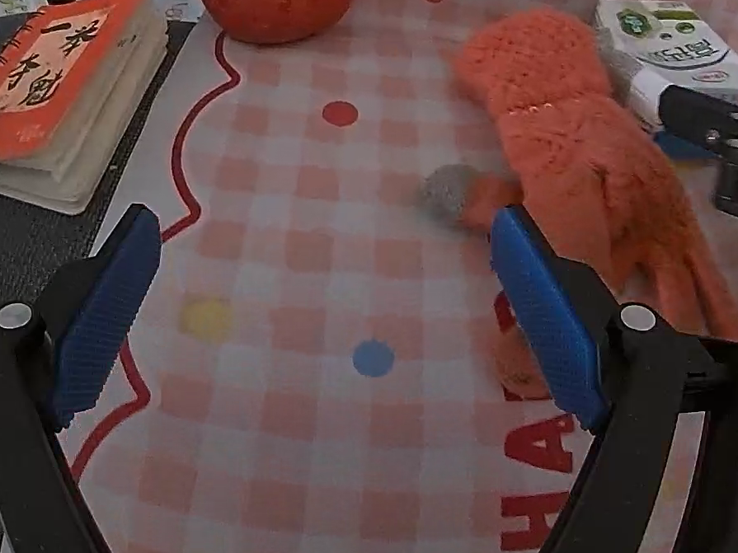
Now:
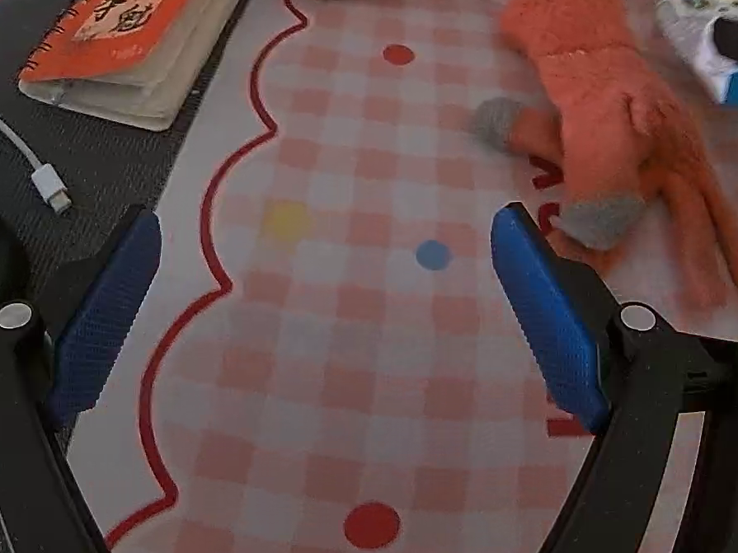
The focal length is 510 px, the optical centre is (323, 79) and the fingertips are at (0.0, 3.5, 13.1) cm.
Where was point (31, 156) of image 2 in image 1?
out of view
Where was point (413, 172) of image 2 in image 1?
[352, 258]
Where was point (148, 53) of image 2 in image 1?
[50, 135]
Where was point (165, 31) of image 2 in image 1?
[72, 105]
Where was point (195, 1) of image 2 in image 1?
[108, 65]
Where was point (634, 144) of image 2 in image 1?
[608, 218]
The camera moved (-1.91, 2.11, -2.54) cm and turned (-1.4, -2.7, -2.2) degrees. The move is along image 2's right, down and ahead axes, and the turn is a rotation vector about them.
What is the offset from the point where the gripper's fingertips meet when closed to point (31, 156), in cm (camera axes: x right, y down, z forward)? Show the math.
In image 1: out of view, so can't triangulate
Depth ≈ 17.7 cm
Right of the camera ≈ -11.6 cm
Down from the camera ≈ 3.0 cm
Offset = (right, down, depth) - fingertips = (-11.6, 3.0, 17.7) - (0.0, 3.5, 13.1) = (-11.6, -0.5, 4.6) cm
Would closing now pinch that exact spot? no
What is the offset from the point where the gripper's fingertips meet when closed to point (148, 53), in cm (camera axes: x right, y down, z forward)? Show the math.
In image 1: (50, 135)
Lens distortion: too large to triangulate
Depth ≈ 18.8 cm
Right of the camera ≈ -6.8 cm
Down from the camera ≈ -1.0 cm
Offset = (right, down, depth) - fingertips = (-6.8, -1.0, 18.8) - (0.0, 3.5, 13.1) = (-6.8, -4.5, 5.7) cm
Would closing now pinch that exact spot? no
